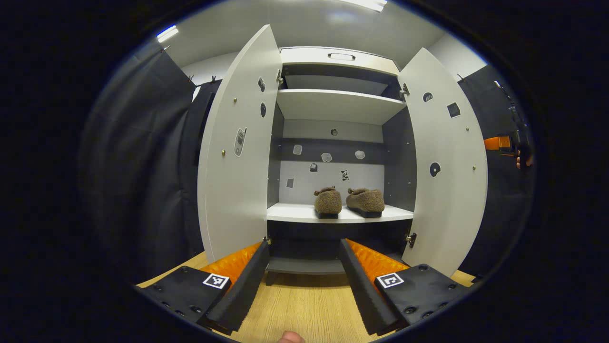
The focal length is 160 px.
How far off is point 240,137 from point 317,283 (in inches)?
25.14

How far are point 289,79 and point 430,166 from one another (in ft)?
2.38

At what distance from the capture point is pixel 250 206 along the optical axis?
31.3cm

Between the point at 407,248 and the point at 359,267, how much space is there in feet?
1.66

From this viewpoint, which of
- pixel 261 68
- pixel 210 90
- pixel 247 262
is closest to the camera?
pixel 247 262

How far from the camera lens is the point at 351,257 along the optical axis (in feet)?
0.36

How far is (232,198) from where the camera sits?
0.24 meters

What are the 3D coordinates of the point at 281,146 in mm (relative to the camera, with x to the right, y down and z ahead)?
(-109, -146, 719)

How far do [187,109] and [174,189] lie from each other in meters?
0.71

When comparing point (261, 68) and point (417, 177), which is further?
point (417, 177)

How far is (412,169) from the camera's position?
0.45 metres

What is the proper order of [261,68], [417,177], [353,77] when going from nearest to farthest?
[261,68] < [417,177] < [353,77]

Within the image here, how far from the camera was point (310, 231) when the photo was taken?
28.18 inches

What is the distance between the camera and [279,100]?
1.779 ft

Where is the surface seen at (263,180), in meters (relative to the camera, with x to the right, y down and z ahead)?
(-0.109, 0.020, 0.403)

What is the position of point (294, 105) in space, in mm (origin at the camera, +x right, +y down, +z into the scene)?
(-41, -326, 584)

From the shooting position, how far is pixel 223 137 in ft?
0.66

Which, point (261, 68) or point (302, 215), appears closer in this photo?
point (261, 68)

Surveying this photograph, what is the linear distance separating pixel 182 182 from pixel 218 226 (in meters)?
0.95

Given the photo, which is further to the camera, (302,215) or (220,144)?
(302,215)

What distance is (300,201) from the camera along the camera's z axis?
715 mm

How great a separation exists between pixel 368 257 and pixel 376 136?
74.3cm

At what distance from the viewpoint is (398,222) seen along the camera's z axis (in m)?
0.51
